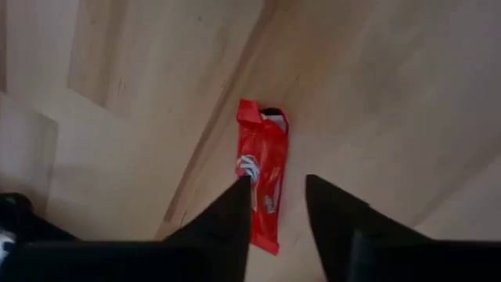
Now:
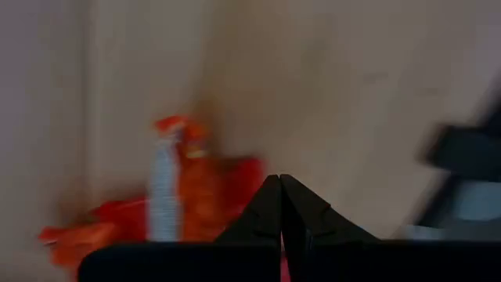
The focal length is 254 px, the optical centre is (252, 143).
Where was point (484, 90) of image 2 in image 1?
out of view
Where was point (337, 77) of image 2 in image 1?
out of view
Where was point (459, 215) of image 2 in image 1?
out of view
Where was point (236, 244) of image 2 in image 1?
on the gripper
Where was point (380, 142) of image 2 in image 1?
out of view
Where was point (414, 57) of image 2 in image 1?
out of view
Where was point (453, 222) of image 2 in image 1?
out of view
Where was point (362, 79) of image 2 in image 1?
out of view
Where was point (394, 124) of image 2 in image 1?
out of view
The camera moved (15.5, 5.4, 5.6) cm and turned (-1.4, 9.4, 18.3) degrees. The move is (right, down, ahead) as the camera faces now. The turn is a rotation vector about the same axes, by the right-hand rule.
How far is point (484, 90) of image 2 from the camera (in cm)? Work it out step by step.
In image 1: out of view, so can't triangulate
Estimated depth ~ 12.8 cm
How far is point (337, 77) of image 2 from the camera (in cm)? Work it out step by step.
In image 1: out of view, so can't triangulate
Estimated depth ~ 11.9 cm
